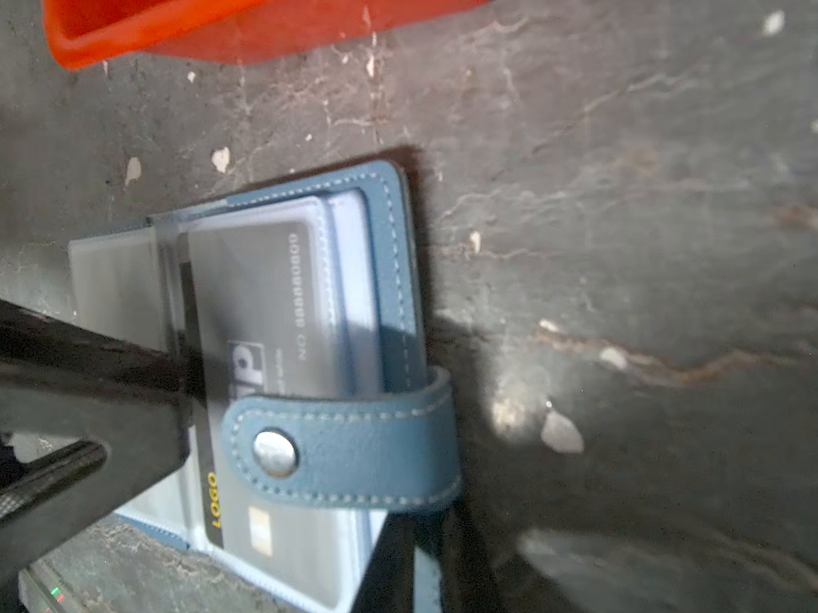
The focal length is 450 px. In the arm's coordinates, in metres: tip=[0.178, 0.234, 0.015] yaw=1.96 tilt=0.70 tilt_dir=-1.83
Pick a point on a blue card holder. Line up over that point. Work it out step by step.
Blue card holder: at (401, 279)
Going straight down, the gripper lands at: (424, 521)
Error right in the image ~ -0.005 m
Error up in the image ~ 0.048 m
Image right, in the arm's axes = (cos(yaw), sin(yaw)) = (cos(1.96), sin(1.96)) = (-0.379, 0.925)
Image up, in the arm's axes = (-sin(yaw), cos(yaw)) = (-0.925, -0.379)
Move = error right * image right + error up * image up = -0.005 * (-0.379, 0.925) + 0.048 * (-0.925, -0.379) = (-0.043, -0.023) m
Goal = tip + move = (0.178, 0.234) + (-0.043, -0.023) = (0.135, 0.211) m
Length of the move = sqrt((-0.043)**2 + (-0.023)**2) = 0.049 m
Lined up before moving (within 0.02 m)? 0.049 >= 0.02, so no
